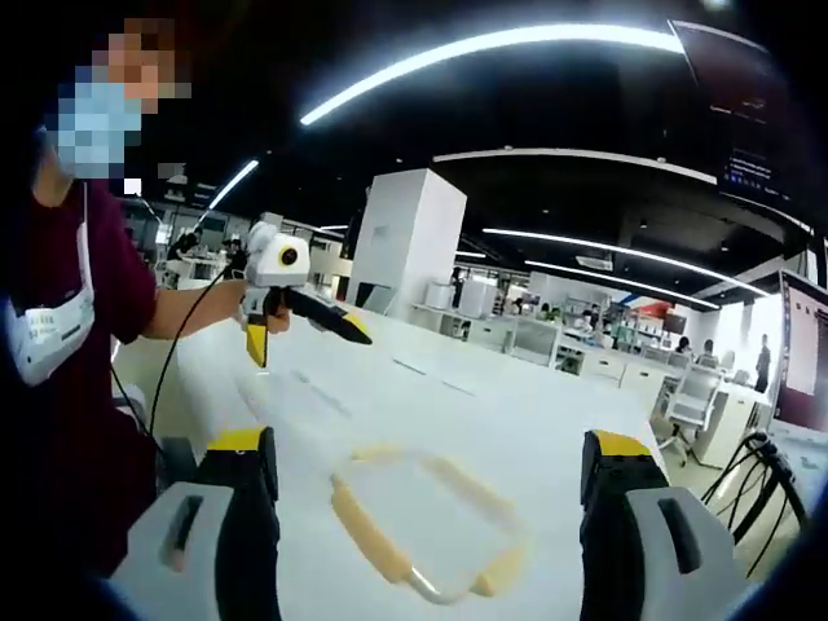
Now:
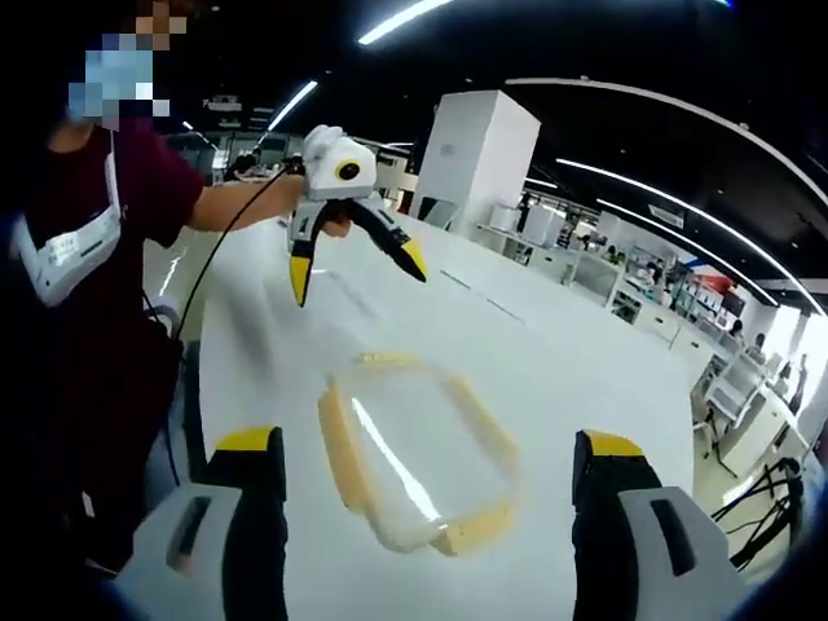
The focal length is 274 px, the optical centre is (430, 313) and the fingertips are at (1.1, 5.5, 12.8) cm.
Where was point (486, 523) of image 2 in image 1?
[508, 566]
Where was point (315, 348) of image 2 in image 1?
[307, 450]
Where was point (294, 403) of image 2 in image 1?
[307, 503]
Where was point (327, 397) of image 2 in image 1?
[337, 495]
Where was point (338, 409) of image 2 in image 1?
[350, 502]
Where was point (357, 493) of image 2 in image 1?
[394, 566]
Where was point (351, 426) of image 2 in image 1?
[368, 512]
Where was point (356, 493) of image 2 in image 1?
[393, 567]
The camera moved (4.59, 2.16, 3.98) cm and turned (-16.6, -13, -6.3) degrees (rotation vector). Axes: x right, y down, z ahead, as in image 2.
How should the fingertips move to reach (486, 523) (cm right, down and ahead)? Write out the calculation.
In image 1: (508, 566)
Lens distortion: too large to triangulate
Depth ≈ 16.5 cm
Right of the camera ≈ 4.4 cm
Down from the camera ≈ 16.5 cm
Offset = (right, down, depth) − fingertips = (4.4, 16.5, 16.5) − (1.1, 5.5, 12.8) = (3.3, 11.0, 3.7) cm
Between the fingers? no
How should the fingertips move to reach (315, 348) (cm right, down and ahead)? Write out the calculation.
In image 1: (307, 450)
Lens distortion: too large to triangulate
Depth ≈ 31.1 cm
Right of the camera ≈ -14.1 cm
Down from the camera ≈ 4.3 cm
Offset = (right, down, depth) − fingertips = (-14.1, 4.3, 31.1) − (1.1, 5.5, 12.8) = (-15.2, -1.2, 18.3) cm
Between the fingers? no
